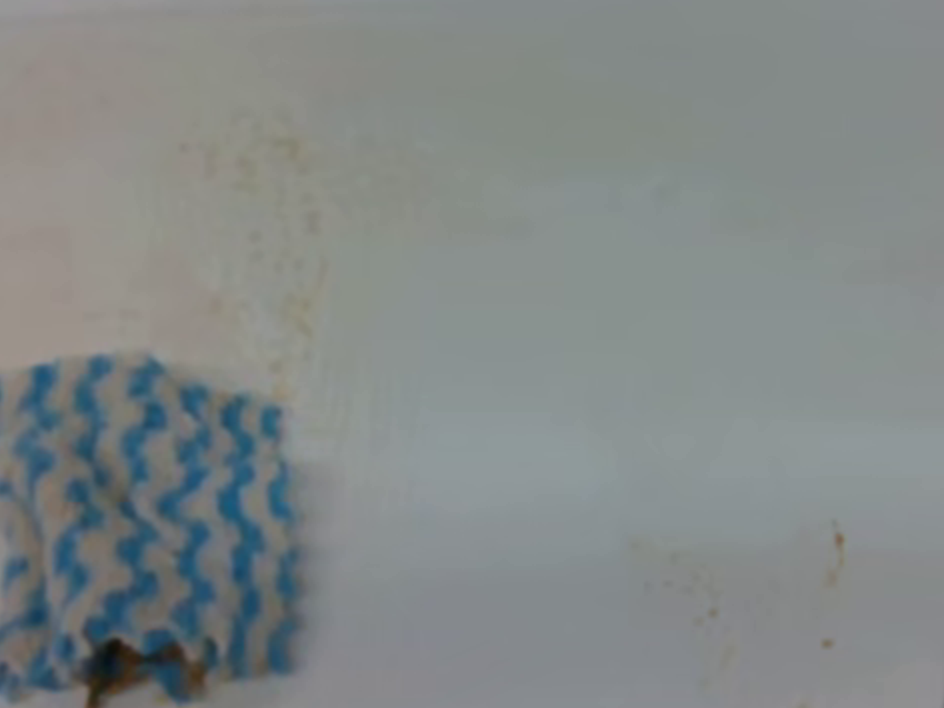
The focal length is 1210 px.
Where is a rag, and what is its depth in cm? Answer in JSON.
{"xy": [127, 535], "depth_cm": 28.7}
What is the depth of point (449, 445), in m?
0.346
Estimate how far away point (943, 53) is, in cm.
51.7
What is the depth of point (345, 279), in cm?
40.2
